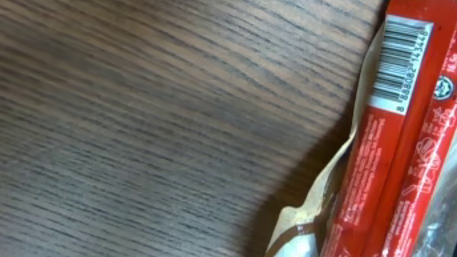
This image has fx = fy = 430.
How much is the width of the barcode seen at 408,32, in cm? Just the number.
1.3
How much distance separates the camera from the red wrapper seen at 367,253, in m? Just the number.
0.152
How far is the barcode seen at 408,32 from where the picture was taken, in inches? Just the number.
5.8
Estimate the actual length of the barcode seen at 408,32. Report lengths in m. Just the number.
0.032
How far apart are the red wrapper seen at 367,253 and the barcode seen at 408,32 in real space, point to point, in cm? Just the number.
7.9
